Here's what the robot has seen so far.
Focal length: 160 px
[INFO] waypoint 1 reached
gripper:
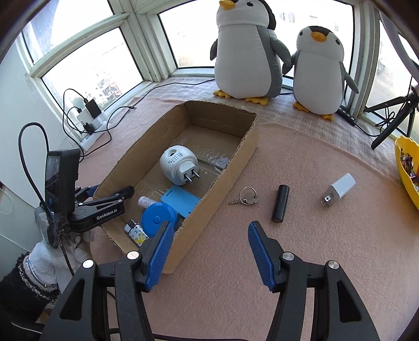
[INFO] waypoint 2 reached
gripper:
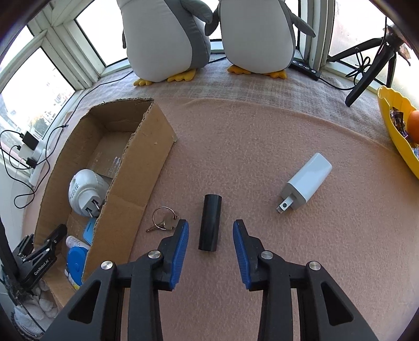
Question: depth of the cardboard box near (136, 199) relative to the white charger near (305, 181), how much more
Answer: The cardboard box near (136, 199) is farther by 1.3 inches.

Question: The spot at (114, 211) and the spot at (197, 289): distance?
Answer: Close to 4.1 inches.

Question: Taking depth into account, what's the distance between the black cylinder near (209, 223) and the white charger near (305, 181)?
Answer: Somewhere around 3.5 inches.

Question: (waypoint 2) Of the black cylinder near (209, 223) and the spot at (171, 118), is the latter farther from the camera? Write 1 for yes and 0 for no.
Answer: 1

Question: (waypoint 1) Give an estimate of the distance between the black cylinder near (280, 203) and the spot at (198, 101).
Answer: Looks like 8.9 inches.

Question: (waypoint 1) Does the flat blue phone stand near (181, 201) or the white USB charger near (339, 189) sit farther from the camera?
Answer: The flat blue phone stand, by depth.

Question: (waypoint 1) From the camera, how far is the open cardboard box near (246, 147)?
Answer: It's about 8.5 inches away.

